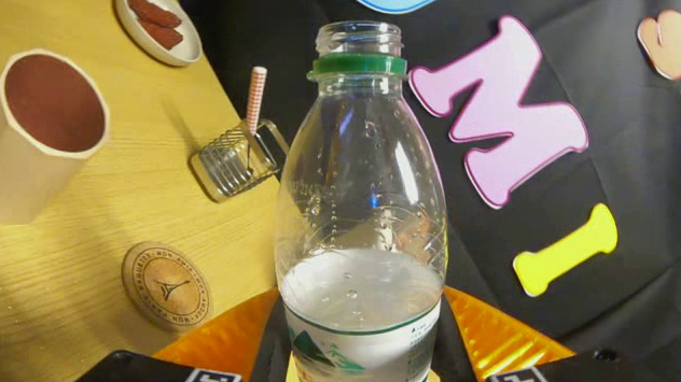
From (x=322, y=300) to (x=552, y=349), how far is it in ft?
0.24

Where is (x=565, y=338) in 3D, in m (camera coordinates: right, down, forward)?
(0.587, 0.491, 0.740)

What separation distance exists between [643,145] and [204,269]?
0.91m

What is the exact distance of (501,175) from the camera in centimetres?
65.1

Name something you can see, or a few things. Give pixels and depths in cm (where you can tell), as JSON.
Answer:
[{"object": "clear plastic bottle", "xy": [359, 226]}, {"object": "small white dish", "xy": [158, 23], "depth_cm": 47.4}, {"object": "round cork coaster", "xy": [166, 285], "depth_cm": 26.1}, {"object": "small glass holder", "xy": [237, 158]}, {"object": "beige cup", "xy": [28, 137]}]

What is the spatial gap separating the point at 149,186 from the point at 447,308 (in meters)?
0.31

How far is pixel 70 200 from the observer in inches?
8.84

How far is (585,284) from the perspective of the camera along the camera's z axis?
69.8cm

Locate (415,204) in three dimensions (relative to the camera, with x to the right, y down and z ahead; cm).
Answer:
(2.2, 0.5, 10.1)

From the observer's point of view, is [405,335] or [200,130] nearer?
[405,335]

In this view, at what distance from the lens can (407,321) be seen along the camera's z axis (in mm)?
102

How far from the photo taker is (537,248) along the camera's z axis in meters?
0.68

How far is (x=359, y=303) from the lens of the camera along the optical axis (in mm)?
101

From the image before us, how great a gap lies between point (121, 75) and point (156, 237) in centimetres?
24.9

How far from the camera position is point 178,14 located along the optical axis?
1.795ft

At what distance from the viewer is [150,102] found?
402mm

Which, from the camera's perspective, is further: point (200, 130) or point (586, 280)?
point (586, 280)

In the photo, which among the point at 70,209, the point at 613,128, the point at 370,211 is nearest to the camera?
the point at 370,211
